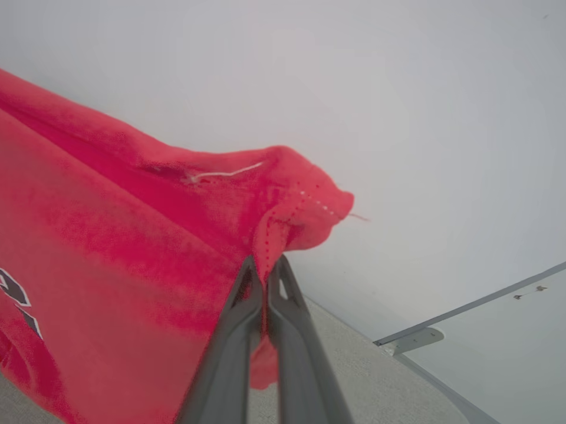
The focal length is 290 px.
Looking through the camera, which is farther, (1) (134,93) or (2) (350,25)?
(1) (134,93)

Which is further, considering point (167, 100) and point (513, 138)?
point (167, 100)

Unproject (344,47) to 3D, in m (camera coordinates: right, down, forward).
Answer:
(0.066, -0.178, 0.318)

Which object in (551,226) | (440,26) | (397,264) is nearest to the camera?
(440,26)

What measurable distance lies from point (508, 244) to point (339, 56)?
33.5cm

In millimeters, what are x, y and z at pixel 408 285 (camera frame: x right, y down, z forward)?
(224, 132, 540)

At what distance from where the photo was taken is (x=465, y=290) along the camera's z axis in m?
0.501

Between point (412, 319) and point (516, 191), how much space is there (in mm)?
340

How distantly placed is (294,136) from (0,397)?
1.411 ft

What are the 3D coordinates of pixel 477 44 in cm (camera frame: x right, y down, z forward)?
(18.0, -15.5, 27.7)

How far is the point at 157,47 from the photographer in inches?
15.50

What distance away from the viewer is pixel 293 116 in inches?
15.52

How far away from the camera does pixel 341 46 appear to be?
31.8 cm

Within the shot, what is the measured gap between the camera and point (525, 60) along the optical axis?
10.73 inches

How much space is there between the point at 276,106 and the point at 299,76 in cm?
5.3

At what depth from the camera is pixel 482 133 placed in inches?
12.97

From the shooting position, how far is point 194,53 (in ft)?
1.251

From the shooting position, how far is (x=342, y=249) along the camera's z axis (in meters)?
0.538

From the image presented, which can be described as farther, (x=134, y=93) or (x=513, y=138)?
(x=134, y=93)

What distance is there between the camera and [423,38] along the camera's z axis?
11.37 inches

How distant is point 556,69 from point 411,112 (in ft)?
0.408

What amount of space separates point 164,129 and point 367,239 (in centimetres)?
39.4

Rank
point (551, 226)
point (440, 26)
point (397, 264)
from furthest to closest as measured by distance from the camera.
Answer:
1. point (397, 264)
2. point (551, 226)
3. point (440, 26)
